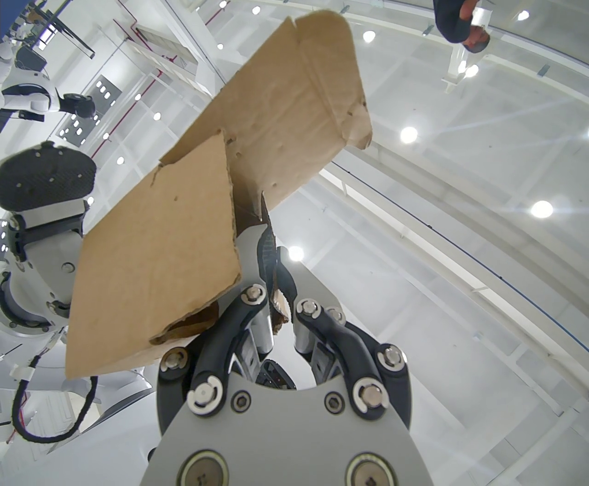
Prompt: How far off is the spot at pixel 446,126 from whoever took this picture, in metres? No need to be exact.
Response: ~4.08 m

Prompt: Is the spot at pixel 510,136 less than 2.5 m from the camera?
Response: No

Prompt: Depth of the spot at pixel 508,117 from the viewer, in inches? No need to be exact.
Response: ~138 in

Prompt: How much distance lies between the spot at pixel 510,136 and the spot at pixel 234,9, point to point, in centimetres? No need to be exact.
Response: ~742 cm

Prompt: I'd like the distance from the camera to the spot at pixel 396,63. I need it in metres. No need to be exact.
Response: ~4.29 m

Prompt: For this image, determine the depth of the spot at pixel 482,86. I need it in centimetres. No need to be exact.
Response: ~359 cm

